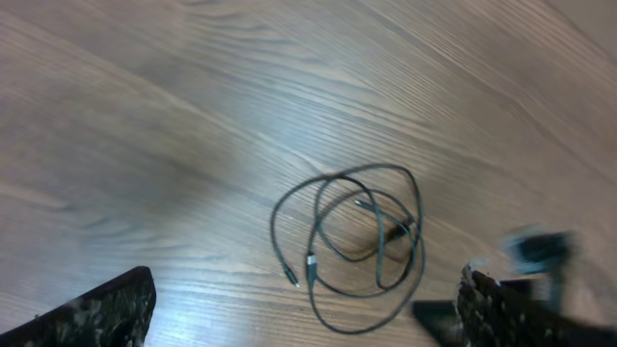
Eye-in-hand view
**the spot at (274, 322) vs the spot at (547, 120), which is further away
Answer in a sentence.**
Seen from the camera, of the spot at (274, 322) and the spot at (547, 120) the further one is the spot at (547, 120).

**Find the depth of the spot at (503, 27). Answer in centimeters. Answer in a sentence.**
The camera is separated from the spot at (503, 27) by 47 centimetres.

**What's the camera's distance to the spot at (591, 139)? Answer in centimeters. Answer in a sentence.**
The z-distance from the camera to the spot at (591, 139) is 55 centimetres.

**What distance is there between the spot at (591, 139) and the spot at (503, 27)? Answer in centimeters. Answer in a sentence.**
As the crow flies, the spot at (591, 139) to the spot at (503, 27) is 27 centimetres.

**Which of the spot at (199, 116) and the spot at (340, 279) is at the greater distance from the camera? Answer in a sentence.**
Of the pair the spot at (199, 116) and the spot at (340, 279), the one farther out is the spot at (340, 279).

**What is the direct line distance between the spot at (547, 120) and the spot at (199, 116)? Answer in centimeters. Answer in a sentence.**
As the crow flies, the spot at (547, 120) to the spot at (199, 116) is 54 centimetres.

